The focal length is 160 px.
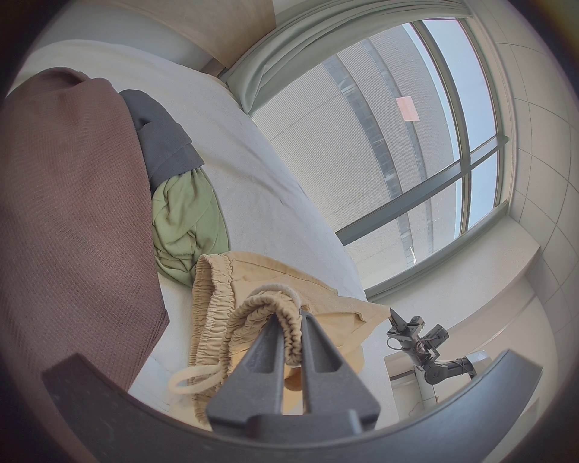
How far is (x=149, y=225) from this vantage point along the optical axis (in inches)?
4.13

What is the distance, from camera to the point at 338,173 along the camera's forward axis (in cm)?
121.4

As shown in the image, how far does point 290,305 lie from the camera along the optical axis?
0.074 meters

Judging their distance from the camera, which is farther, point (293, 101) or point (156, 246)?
point (293, 101)

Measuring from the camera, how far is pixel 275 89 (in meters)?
0.698

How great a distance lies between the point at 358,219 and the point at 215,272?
4.788ft

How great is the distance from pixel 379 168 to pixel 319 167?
520 mm

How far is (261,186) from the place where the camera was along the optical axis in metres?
0.413

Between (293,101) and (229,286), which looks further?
(293,101)

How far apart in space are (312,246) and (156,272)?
0.493 m

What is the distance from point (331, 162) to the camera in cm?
115.7

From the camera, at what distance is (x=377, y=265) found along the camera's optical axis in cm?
167.2

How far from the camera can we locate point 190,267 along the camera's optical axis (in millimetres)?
137

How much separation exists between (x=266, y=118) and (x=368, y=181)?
3.196ft

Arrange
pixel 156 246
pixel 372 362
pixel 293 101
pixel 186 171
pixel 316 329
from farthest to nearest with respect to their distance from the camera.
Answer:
pixel 293 101
pixel 372 362
pixel 186 171
pixel 156 246
pixel 316 329

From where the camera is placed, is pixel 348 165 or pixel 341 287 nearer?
pixel 341 287

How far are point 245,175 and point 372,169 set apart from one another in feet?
3.970

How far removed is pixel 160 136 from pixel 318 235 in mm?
668

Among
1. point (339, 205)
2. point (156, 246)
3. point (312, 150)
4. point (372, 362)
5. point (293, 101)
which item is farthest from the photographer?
point (339, 205)

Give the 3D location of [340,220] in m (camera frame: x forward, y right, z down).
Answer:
(1.433, 0.478, -0.113)

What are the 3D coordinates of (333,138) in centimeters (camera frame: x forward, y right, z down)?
(102.5, 32.6, -70.1)

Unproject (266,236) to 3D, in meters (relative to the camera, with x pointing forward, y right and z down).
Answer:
(0.307, -0.047, 0.009)

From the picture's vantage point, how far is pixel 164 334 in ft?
0.307
